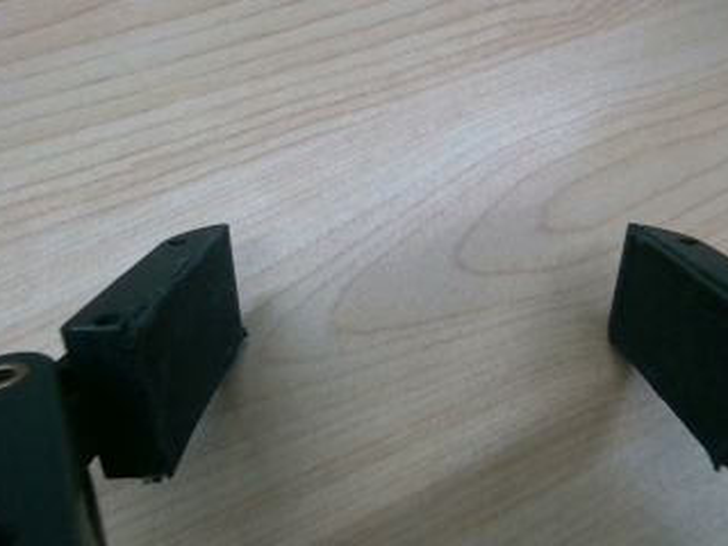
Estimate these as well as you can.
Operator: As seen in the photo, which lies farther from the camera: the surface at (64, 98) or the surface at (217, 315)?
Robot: Of the two, the surface at (64, 98) and the surface at (217, 315), the farther is the surface at (64, 98).
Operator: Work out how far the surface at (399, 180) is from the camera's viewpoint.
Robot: The camera sees the surface at (399, 180) at a depth of 11.4 cm.
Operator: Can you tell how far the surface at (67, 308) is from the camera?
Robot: The distance from the camera to the surface at (67, 308) is 10.6 cm.
